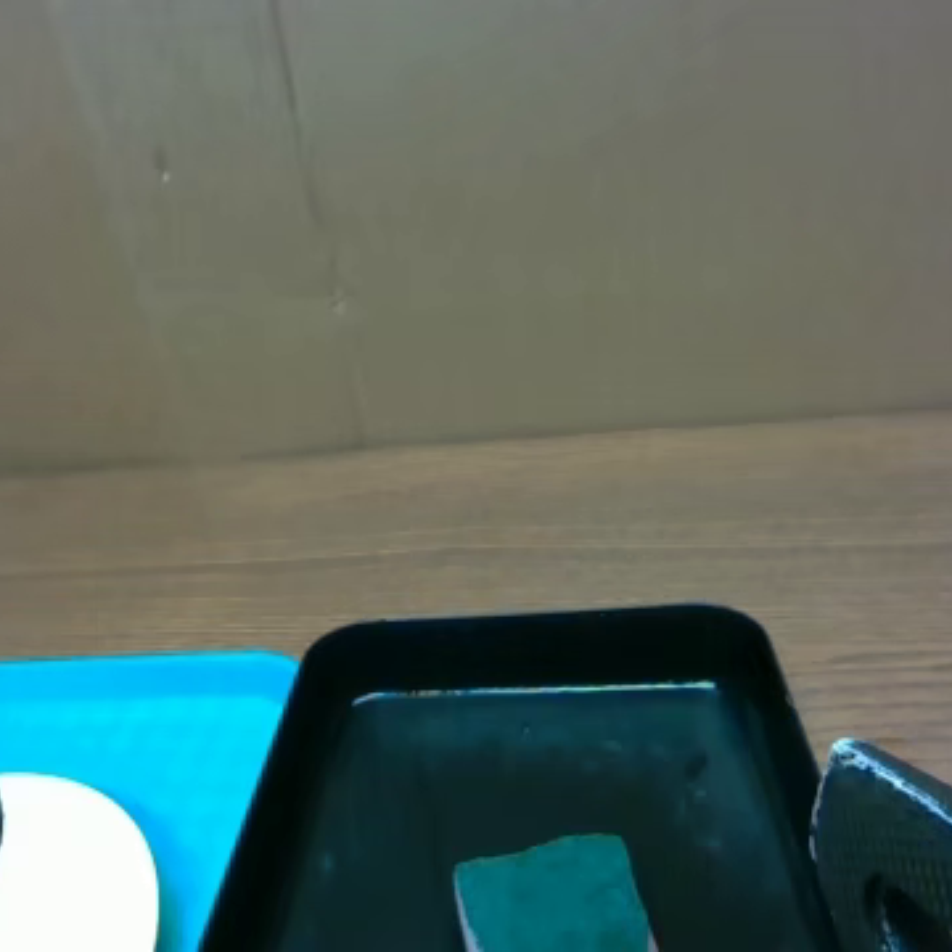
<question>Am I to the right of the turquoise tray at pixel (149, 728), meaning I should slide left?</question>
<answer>Yep.</answer>
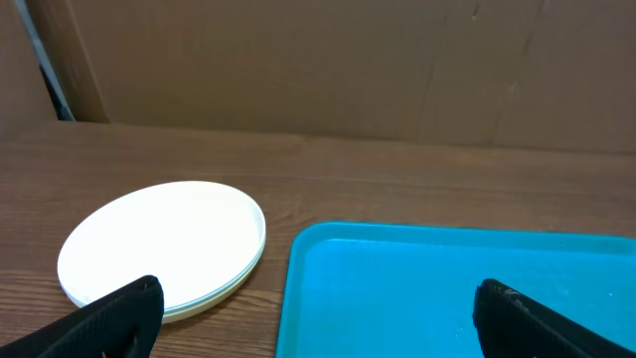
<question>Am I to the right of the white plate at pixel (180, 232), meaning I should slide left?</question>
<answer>Yep.</answer>
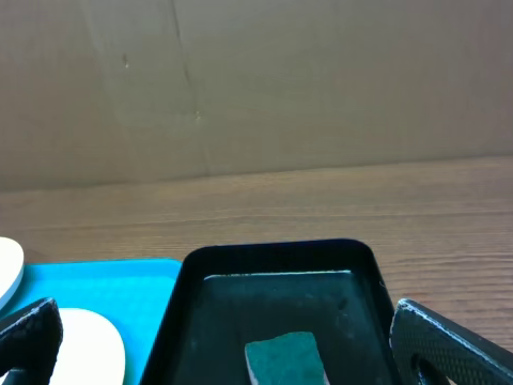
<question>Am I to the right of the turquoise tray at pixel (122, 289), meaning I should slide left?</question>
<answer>Yep.</answer>
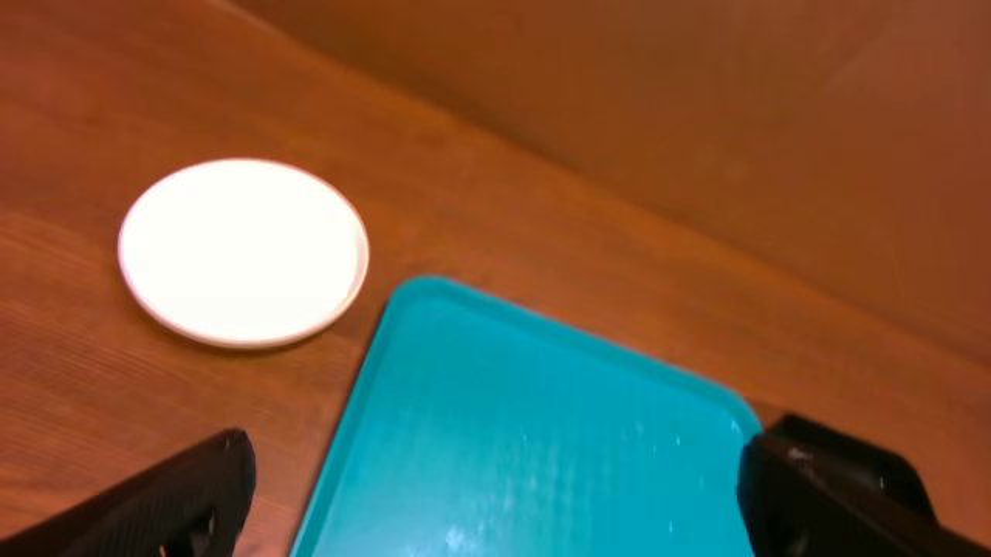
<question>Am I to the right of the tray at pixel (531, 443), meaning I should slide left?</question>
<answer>Nope.</answer>
